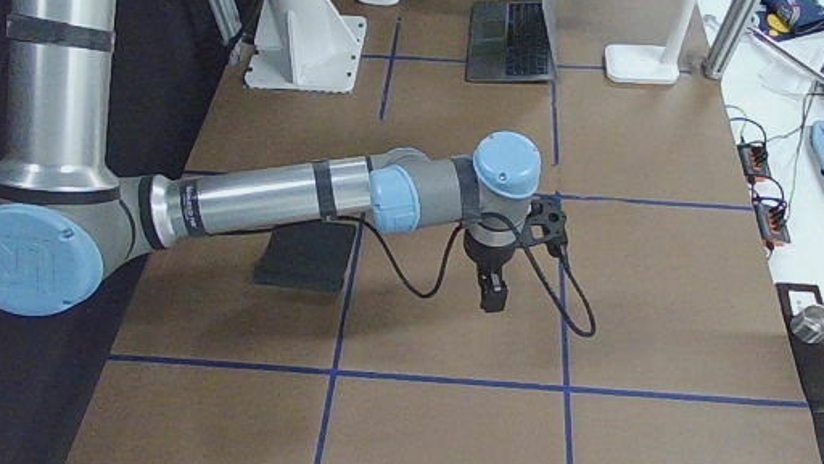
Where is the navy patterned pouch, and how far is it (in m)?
(787, 10), 1.714 m
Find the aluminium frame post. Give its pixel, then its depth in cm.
(736, 26), 131.5 cm
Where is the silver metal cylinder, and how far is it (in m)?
(815, 324), 1.084 m
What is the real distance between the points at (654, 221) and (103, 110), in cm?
98.3
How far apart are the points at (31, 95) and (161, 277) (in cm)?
63.6
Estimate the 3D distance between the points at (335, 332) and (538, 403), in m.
0.373
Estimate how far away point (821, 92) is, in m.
1.551
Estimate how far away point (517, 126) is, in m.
1.351
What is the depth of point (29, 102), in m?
0.555
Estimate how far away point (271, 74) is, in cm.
142.1
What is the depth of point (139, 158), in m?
1.274
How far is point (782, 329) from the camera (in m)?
1.073
